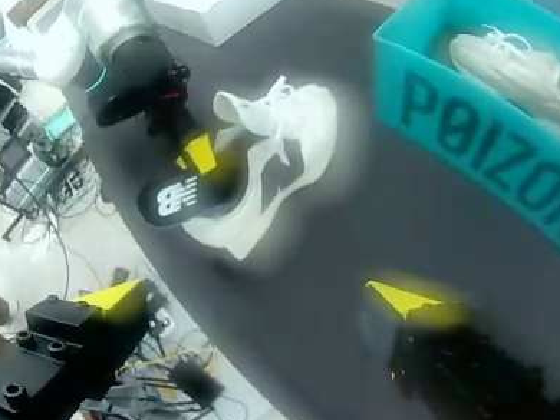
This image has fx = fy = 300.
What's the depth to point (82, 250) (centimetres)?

147.0 cm

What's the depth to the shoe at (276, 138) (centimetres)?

34.9 cm

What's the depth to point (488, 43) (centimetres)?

35.5 cm

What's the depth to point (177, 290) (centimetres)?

42.1 cm

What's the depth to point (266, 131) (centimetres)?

33.8 cm

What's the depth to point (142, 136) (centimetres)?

56.1 cm

